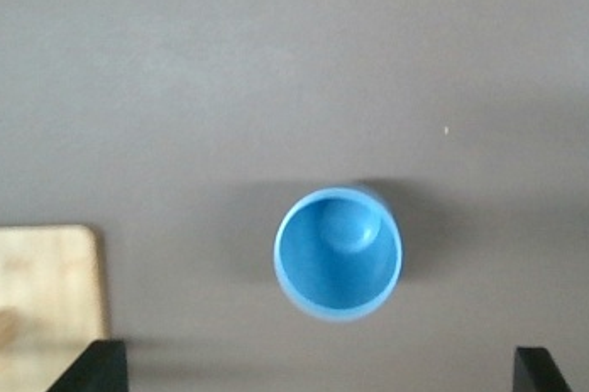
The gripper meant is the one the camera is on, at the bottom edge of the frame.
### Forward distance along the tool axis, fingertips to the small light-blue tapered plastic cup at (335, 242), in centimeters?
approximately 33.3cm

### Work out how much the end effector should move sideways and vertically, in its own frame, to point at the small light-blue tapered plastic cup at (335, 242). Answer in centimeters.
left by 1.0cm and down by 4.8cm

